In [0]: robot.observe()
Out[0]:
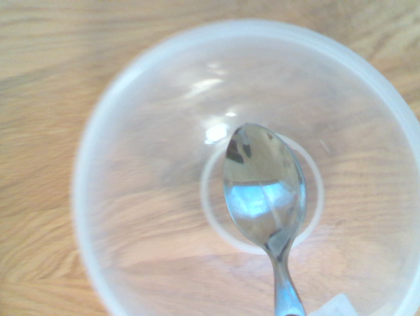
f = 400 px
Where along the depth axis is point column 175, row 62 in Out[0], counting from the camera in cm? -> It's 26.0 cm away.
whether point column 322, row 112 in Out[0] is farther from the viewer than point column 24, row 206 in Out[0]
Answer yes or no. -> No.
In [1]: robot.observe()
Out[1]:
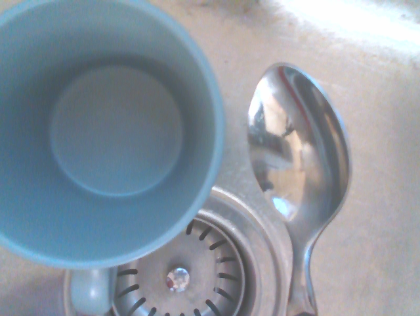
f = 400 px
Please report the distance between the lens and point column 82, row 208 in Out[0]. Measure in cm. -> It's 28.1 cm away.
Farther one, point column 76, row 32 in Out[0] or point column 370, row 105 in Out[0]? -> My answer is point column 76, row 32 in Out[0].
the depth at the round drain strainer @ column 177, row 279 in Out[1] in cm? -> Roughly 22.5 cm.
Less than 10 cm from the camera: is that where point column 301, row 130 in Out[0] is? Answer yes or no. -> No.
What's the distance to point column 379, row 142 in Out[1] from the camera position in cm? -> 22.4 cm.
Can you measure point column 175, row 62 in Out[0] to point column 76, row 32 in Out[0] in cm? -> My estimate is 7.4 cm.
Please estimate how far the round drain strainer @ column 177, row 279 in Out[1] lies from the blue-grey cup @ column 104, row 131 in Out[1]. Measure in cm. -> It comes to 9.2 cm.
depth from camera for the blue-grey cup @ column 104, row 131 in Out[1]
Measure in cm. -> Its depth is about 20.4 cm.
